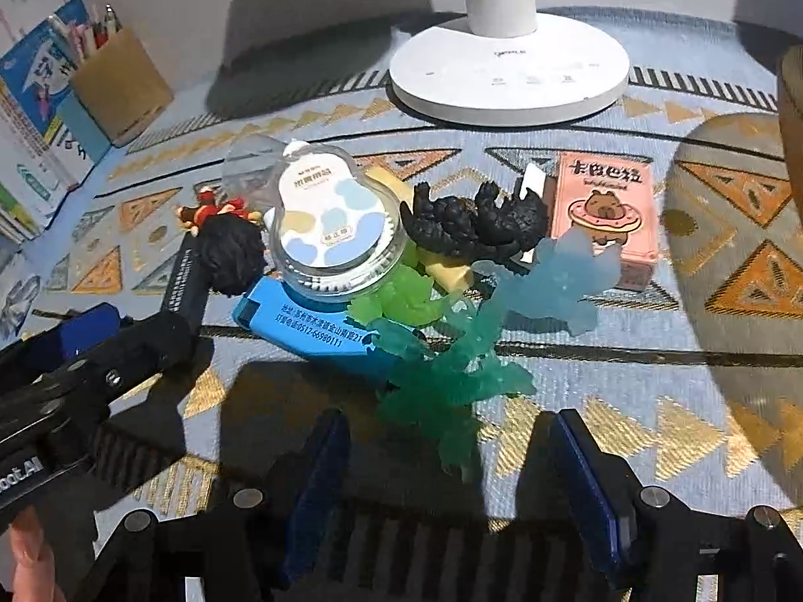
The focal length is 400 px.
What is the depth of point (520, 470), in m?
0.119
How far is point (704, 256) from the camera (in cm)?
14.5
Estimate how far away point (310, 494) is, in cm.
7.5
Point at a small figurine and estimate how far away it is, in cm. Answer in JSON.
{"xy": [450, 226], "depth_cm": 13.1}
